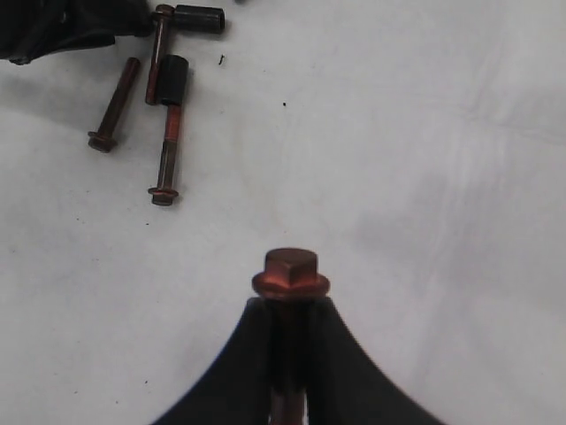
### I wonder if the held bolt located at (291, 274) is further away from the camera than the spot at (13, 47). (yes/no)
no

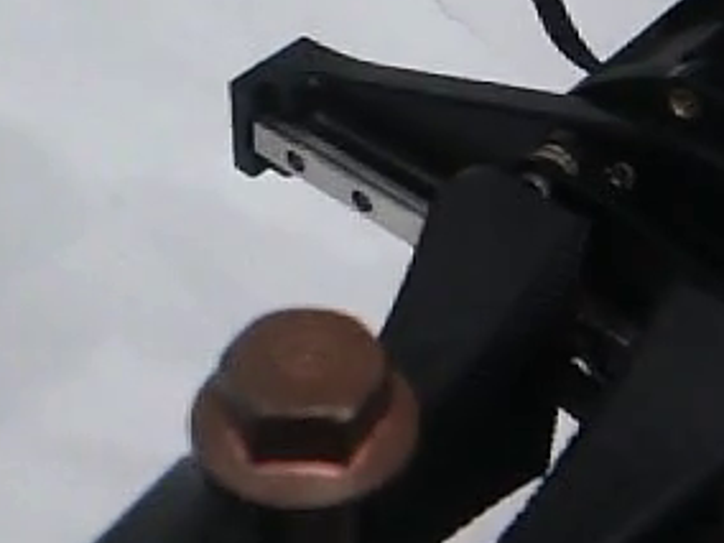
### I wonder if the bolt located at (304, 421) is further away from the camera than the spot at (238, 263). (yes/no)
no

